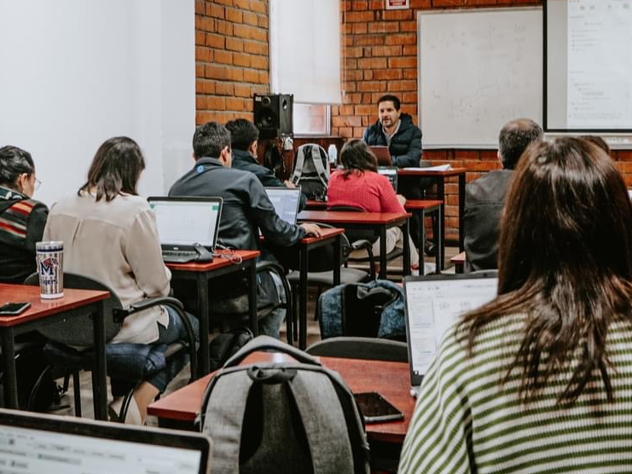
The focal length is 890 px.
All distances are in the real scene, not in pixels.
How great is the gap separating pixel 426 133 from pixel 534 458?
7460 mm

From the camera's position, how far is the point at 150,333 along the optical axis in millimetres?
3512

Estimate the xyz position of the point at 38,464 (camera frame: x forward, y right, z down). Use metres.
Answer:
(1.09, -0.33, 0.27)

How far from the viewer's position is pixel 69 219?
11.4 ft

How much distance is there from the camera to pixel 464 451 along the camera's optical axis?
3.92 ft

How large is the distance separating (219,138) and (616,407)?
3.46 metres

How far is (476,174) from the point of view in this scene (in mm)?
8377

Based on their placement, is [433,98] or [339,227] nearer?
[339,227]

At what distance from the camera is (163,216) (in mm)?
4230

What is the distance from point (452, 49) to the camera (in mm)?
8301

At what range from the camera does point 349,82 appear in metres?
8.71

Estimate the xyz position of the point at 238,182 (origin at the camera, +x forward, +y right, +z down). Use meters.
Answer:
(4.29, -0.37, -0.26)

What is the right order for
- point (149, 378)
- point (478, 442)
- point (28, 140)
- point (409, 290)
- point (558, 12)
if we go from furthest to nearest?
point (558, 12)
point (28, 140)
point (149, 378)
point (409, 290)
point (478, 442)

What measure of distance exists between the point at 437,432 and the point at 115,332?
239 centimetres

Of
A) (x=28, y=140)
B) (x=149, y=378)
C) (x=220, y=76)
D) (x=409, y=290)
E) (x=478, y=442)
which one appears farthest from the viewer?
(x=220, y=76)

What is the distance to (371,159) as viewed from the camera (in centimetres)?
561

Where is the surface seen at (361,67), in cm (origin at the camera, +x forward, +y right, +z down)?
(867, 44, -166)

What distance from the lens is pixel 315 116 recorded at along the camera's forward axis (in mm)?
8490

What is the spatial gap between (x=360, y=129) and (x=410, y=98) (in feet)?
1.90

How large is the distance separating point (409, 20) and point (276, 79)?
68.8 inches

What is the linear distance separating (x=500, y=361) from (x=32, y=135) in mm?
3897

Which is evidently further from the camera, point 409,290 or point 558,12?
point 558,12

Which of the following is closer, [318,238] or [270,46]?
[318,238]
